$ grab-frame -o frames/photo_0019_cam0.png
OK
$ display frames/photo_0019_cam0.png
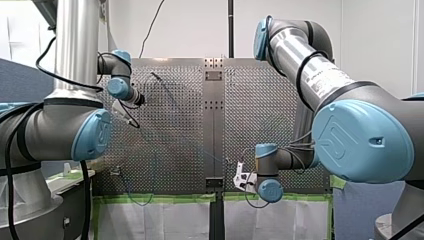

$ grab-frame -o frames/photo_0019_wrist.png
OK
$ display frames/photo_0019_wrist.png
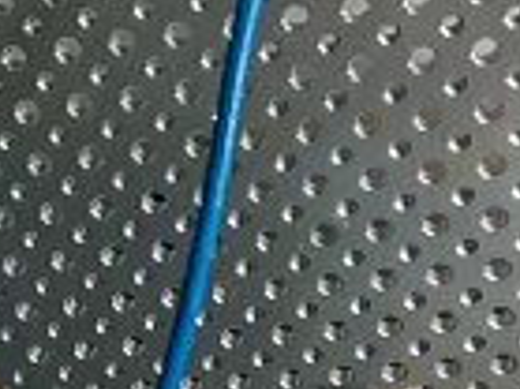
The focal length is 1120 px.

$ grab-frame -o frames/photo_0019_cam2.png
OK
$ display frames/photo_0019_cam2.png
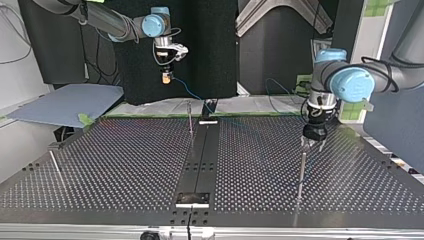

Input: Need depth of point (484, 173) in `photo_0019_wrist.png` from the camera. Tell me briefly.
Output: Somewhere near 15.8 inches.
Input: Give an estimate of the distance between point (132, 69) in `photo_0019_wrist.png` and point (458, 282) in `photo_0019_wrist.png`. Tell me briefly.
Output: The distance is about 5.5 inches.
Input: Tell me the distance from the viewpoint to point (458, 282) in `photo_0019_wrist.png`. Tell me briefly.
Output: 16.4 inches from the camera.
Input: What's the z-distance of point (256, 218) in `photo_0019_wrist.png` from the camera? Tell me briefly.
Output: It's 16.3 inches away.
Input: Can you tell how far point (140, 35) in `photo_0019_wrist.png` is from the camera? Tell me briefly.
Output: 15.4 inches from the camera.
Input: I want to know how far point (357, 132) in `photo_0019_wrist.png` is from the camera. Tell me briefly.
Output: It's about 15.8 inches away.
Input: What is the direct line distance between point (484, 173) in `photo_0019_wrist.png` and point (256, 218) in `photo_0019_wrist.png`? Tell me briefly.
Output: It comes to 3.2 inches.
